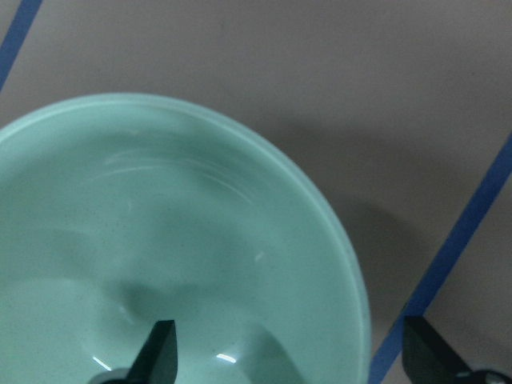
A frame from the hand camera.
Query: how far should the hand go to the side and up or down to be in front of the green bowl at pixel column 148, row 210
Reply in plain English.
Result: 0.062 metres left and 0.049 metres up in the end effector's frame.
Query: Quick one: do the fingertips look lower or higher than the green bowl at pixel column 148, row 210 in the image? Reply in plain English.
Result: The fingertips are lower in the image.
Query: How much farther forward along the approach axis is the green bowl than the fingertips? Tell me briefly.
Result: Looks like 0.013 metres.
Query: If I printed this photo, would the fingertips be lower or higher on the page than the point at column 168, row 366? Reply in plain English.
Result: In the photo, the fingertips appear higher than the point at column 168, row 366.
